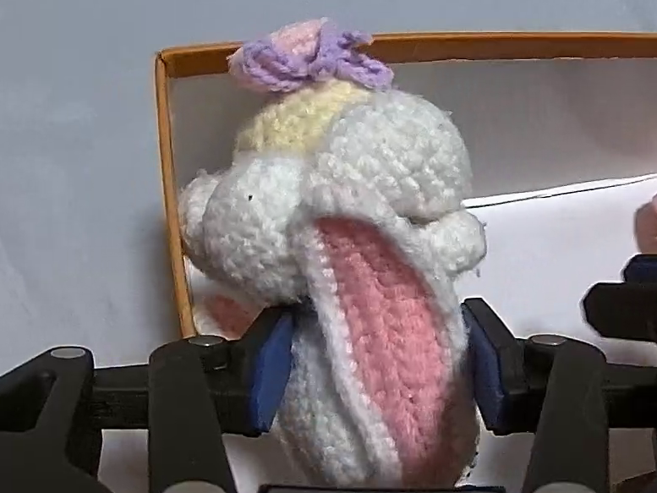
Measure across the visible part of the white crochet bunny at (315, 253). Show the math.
Physical size ≈ 6.5 cm
Edge pixels: (188, 253), (484, 253)
Apparent size = 484 − 188 = 296 px
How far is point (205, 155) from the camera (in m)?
0.202
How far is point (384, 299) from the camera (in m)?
0.122
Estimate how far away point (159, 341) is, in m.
0.242
